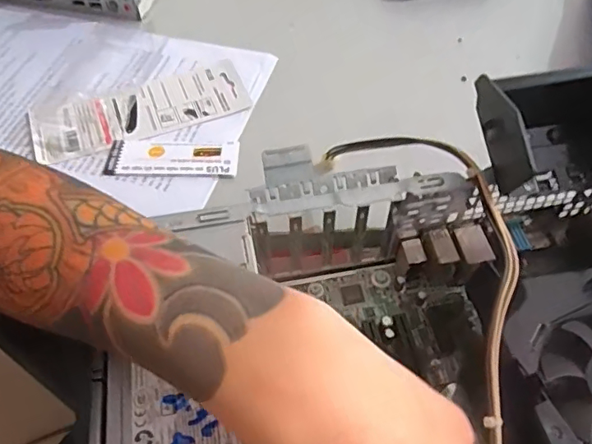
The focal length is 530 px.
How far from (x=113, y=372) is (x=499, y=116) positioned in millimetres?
241

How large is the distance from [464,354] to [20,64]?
0.477m

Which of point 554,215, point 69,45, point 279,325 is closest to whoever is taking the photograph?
point 279,325

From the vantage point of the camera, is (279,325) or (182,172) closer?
(279,325)

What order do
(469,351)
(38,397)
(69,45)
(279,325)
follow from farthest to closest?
(38,397)
(69,45)
(469,351)
(279,325)

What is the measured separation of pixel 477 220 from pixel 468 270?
3.4 centimetres

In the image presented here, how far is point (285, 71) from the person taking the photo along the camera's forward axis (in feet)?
1.876

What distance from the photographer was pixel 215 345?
0.583 ft

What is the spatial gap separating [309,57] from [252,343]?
450mm

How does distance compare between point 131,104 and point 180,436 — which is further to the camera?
point 131,104

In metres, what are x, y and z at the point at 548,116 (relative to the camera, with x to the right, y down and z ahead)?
(0.147, -0.062, 0.306)

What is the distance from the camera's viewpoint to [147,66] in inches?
19.55

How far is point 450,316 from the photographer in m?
0.337

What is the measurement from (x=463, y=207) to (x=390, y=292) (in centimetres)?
7.4

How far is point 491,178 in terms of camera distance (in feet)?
0.979

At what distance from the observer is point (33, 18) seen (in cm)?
55.4

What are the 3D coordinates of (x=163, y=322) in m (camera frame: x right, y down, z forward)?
(-0.047, 0.035, 0.185)

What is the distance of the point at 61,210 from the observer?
21.4 cm

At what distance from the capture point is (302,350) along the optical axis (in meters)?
0.179

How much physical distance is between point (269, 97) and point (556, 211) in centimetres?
32.2

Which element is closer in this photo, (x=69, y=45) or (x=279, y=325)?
(x=279, y=325)

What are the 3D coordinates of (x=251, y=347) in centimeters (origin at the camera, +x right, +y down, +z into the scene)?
(-1.5, 4.2, 17.6)

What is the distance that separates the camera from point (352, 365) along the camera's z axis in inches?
7.14
